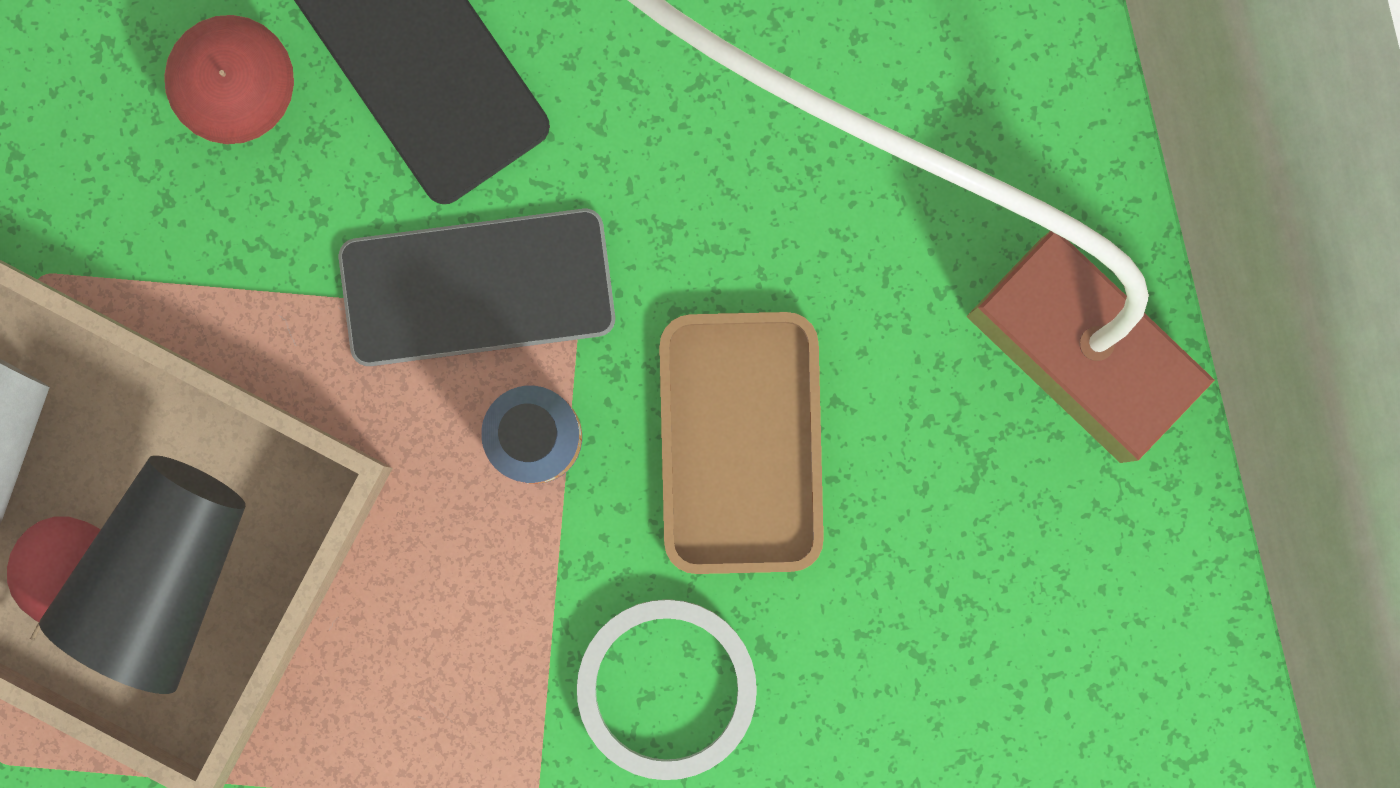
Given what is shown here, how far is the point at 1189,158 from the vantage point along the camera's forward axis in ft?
9.866

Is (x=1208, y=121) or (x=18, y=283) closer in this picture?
(x=18, y=283)

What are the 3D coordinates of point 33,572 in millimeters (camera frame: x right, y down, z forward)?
(-348, 93, 2542)

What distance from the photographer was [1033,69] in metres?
2.615

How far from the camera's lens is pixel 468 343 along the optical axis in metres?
2.600

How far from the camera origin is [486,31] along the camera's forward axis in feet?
8.554

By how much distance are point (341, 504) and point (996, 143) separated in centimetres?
40.1

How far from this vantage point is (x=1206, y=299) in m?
3.097

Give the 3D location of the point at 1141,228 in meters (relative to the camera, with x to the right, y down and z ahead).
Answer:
(0.237, -0.089, 2.613)

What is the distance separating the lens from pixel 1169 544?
2.608 metres

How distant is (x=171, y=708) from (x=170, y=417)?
0.156 metres

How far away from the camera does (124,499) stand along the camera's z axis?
2.495 metres

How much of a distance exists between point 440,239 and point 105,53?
20.7cm

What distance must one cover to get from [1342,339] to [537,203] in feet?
1.430

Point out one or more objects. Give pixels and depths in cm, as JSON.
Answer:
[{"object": "tray", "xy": [741, 443], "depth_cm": 260.6}, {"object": "bottle", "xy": [531, 435], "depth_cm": 248.3}]

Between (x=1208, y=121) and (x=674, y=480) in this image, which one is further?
(x=1208, y=121)

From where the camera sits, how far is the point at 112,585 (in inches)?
97.64
